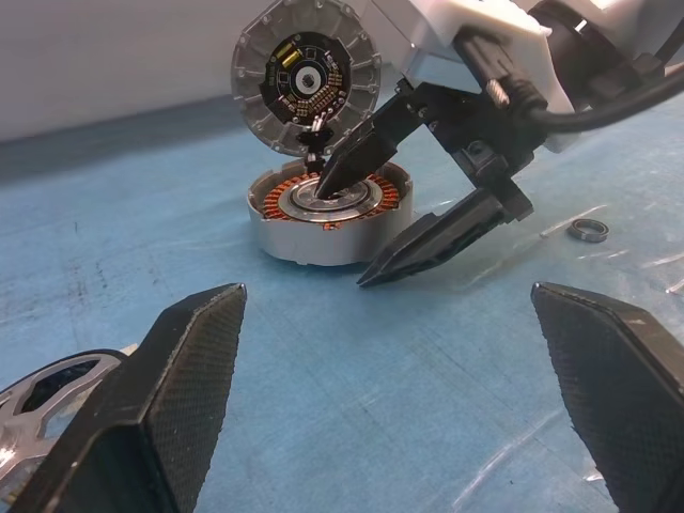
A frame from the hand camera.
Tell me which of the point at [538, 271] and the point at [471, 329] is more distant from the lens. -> the point at [538, 271]
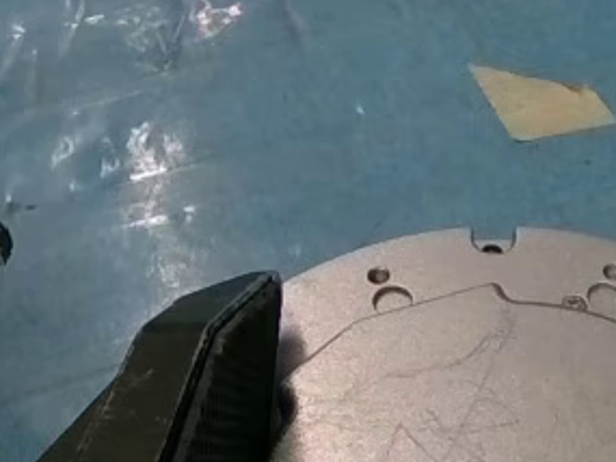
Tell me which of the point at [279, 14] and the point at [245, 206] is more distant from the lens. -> the point at [279, 14]
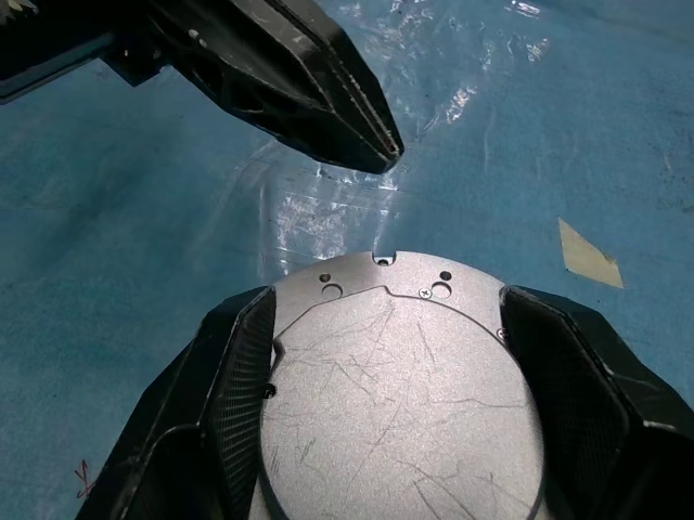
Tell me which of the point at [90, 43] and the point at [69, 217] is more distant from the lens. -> the point at [69, 217]
